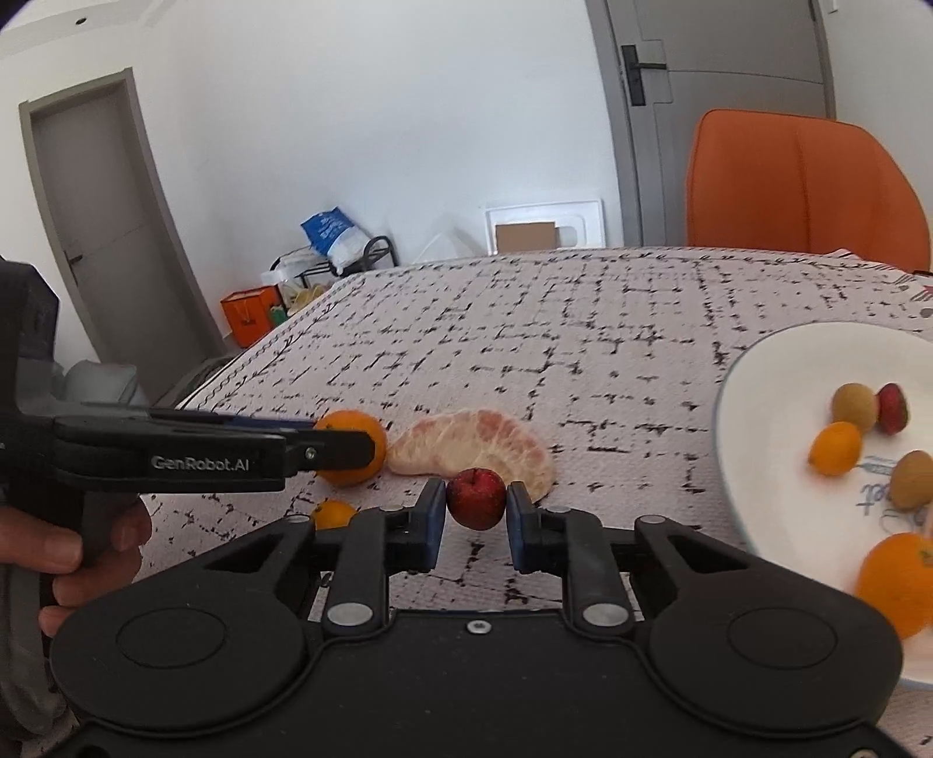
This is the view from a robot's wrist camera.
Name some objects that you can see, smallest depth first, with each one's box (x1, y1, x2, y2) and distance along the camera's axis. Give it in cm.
- orange fruit: [808, 422, 862, 476], 13.8 cm
- white plate: [714, 322, 933, 687], 17.0 cm
- orange fruit: [311, 499, 357, 530], 17.9 cm
- orange fruit: [315, 409, 388, 487], 21.3 cm
- peeled pomelo segment: [387, 409, 556, 501], 21.4 cm
- brown cardboard box: [496, 222, 558, 254], 163.3 cm
- blue white plastic bag: [301, 207, 371, 275], 175.9 cm
- orange box: [221, 286, 282, 348], 224.4 cm

